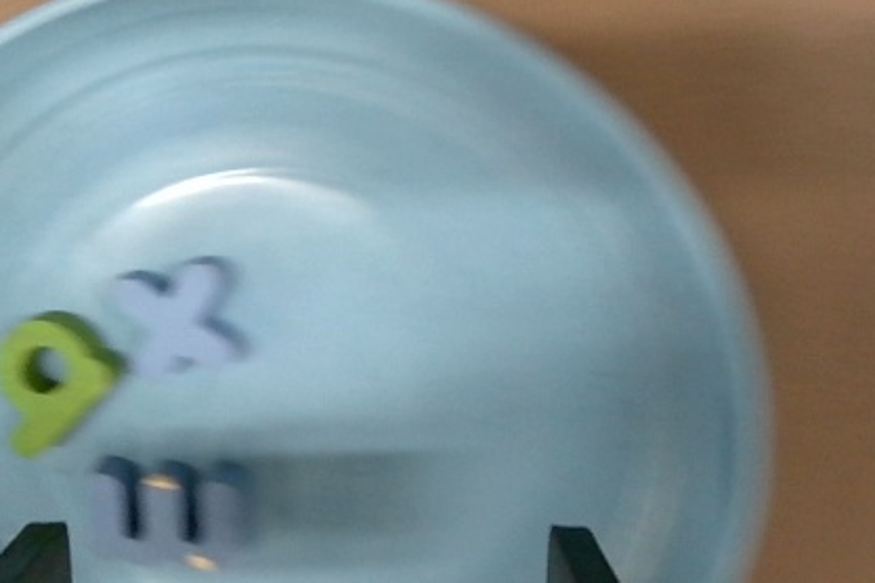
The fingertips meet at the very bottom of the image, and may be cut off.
[INFO] distance from fingertips to the blue plate at (521, 131) (cm): 9.8
